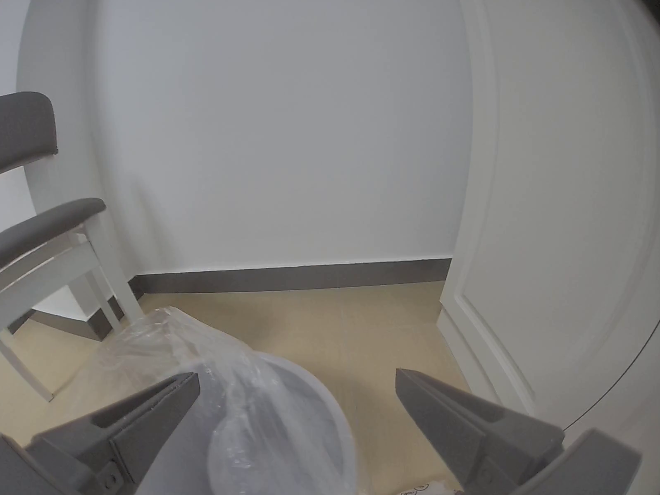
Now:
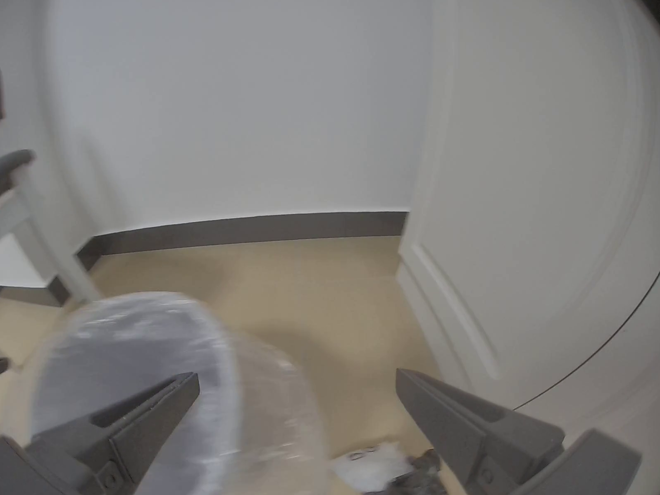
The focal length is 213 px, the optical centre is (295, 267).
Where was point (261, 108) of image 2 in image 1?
[309, 166]
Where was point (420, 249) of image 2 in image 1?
[461, 299]
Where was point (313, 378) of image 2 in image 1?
[364, 424]
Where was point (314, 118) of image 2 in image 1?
[358, 175]
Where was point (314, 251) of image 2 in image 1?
[356, 298]
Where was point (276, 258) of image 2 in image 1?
[321, 305]
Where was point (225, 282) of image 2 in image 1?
[273, 329]
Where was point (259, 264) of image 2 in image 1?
[304, 311]
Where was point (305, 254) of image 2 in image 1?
[348, 301]
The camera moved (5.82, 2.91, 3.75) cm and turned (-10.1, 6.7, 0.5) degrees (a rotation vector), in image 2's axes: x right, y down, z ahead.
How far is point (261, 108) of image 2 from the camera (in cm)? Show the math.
Same point in image 1: (309, 166)
Lens distortion: too large to triangulate
Depth: about 45.0 cm
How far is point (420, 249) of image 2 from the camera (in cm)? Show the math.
Same point in image 1: (461, 299)
Lens distortion: too large to triangulate
Depth: about 39.8 cm
